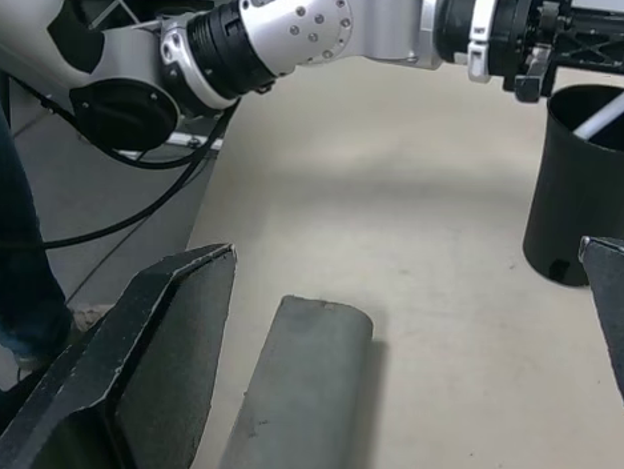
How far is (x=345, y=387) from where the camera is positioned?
0.26 m

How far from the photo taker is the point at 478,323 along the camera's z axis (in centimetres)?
30.7

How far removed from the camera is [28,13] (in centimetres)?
29.6

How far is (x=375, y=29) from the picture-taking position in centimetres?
31.1

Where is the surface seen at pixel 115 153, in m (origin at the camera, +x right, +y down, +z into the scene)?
(-0.133, -0.055, 0.368)

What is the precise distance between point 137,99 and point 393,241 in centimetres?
18.8

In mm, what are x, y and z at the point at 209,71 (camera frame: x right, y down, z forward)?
(-65, -105, 344)

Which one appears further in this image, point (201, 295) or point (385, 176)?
point (385, 176)

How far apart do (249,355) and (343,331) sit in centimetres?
5.4

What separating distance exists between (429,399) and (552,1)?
8.56 inches

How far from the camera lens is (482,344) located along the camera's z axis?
0.970 ft

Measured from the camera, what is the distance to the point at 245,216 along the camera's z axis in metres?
0.38

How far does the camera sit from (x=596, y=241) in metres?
0.10

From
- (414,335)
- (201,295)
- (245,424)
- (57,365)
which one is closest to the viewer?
(57,365)

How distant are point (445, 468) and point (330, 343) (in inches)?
3.08

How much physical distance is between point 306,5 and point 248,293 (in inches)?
6.89

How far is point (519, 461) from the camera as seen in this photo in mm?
245

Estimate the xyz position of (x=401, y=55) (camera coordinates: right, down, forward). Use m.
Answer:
(0.055, -0.109, 0.317)

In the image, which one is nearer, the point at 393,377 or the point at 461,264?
the point at 393,377

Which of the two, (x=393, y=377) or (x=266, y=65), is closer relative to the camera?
(x=393, y=377)

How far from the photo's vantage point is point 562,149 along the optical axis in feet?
0.91

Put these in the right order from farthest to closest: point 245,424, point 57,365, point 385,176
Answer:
point 385,176 > point 245,424 > point 57,365

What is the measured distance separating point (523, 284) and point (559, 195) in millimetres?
62
